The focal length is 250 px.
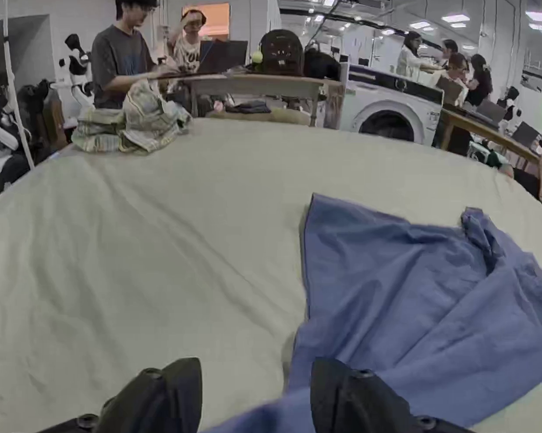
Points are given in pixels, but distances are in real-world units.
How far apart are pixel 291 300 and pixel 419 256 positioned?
0.20m

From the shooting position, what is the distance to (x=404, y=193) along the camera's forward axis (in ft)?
1.58

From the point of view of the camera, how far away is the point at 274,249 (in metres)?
0.30

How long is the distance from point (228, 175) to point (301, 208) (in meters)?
0.16

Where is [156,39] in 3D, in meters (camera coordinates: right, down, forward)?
(-2.402, -4.056, 4.334)

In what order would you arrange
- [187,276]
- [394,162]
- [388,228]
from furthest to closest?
[394,162]
[388,228]
[187,276]

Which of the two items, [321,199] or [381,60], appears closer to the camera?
[321,199]

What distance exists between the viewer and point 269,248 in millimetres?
301

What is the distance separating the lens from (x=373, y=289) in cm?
25.0

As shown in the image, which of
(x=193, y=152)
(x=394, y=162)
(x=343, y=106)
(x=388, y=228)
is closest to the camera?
(x=388, y=228)

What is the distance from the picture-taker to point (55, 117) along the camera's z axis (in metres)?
2.96

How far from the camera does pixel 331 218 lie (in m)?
0.35

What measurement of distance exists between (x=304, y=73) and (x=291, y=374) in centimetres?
142.2

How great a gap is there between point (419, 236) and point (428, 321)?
0.14 m

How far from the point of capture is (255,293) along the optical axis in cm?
24.2

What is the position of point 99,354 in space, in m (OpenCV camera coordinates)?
(-0.151, 0.117, 0.160)

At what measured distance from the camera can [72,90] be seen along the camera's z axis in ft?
7.84

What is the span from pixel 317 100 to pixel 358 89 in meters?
0.32

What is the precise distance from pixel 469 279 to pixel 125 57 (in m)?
1.72

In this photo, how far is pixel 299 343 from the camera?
19.3 centimetres

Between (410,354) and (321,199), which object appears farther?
(321,199)

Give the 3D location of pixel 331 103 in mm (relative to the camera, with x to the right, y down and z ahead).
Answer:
(353, -664, 1349)
